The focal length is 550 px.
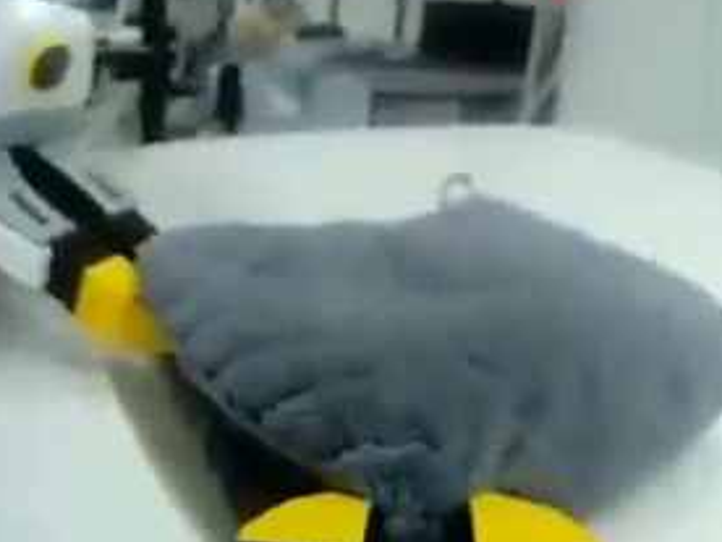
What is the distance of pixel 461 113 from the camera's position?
8.296ft

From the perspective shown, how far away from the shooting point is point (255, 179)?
0.503 metres

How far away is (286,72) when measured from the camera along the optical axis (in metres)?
2.484

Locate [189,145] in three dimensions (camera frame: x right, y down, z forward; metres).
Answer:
(-0.199, -0.143, 0.609)

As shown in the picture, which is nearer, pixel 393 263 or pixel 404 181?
pixel 393 263

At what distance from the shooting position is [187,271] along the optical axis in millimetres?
187

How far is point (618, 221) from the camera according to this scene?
475mm

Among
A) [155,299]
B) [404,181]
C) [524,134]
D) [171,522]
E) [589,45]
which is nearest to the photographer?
[171,522]

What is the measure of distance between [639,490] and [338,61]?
2332 mm

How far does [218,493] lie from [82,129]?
200mm

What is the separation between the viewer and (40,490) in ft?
0.512

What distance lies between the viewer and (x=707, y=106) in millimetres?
2148

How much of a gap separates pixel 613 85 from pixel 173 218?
2642 mm

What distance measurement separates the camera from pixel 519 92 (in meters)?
2.657

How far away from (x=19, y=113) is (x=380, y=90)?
2157mm

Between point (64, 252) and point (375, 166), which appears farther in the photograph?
point (375, 166)

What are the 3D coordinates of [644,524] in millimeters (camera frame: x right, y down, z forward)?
(96, 90, 160)

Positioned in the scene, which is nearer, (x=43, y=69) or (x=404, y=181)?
(x=43, y=69)

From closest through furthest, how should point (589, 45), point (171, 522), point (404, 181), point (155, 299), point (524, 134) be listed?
point (171, 522) → point (155, 299) → point (404, 181) → point (524, 134) → point (589, 45)

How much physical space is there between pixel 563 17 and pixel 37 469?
2842 mm

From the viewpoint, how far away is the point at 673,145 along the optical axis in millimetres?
2327

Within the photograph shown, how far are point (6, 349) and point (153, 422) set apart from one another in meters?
0.097

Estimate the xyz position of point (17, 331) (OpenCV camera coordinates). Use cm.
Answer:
(-17.5, 3.3, 24.2)
